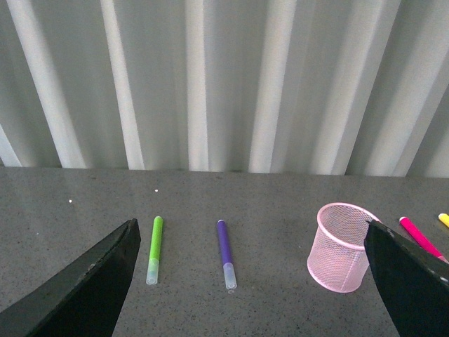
- Relative to the gripper's current aim, how far over and up or down is the purple pen at x=225, y=248 (inches)? Roughly is fine.
- Left by 0 inches / down by 10 inches
- With 20 inches more along my pointing direction, would I still be short of the purple pen at x=225, y=248? Yes or no?
- No
